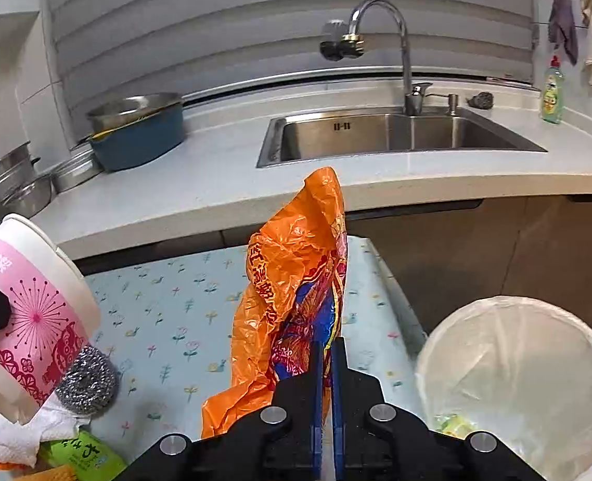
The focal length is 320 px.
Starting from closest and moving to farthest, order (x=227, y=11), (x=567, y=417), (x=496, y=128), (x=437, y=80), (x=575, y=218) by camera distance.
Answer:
(x=567, y=417) < (x=575, y=218) < (x=496, y=128) < (x=227, y=11) < (x=437, y=80)

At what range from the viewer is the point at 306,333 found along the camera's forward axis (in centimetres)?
14.0

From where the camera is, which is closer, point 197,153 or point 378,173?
point 378,173

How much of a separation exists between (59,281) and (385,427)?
0.171 metres

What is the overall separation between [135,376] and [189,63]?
35.43 inches

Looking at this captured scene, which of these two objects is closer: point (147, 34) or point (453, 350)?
point (453, 350)

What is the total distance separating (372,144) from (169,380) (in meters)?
0.789

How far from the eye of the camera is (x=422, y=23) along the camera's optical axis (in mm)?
779

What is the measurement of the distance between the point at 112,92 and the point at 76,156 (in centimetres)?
24.0

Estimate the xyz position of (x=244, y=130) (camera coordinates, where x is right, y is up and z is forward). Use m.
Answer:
(-0.136, 0.282, 0.790)

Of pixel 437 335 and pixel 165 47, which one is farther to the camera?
pixel 165 47

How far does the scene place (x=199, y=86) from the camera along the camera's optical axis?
2.934 ft

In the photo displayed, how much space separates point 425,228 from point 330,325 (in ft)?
1.319

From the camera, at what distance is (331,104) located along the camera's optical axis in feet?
2.906

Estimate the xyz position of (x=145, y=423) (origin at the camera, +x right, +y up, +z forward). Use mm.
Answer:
(-143, -160, 237)

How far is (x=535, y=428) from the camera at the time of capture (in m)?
0.301

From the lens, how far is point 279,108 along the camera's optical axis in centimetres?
89.1

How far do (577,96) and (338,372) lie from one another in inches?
44.51

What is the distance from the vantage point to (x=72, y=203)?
623 mm

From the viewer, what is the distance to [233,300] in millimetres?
360

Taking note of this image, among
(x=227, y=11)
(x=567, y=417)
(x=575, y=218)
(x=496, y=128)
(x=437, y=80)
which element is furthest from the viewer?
(x=437, y=80)

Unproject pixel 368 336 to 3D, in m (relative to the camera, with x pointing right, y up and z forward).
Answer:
(0.067, -0.088, 0.284)

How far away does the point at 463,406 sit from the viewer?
353 mm
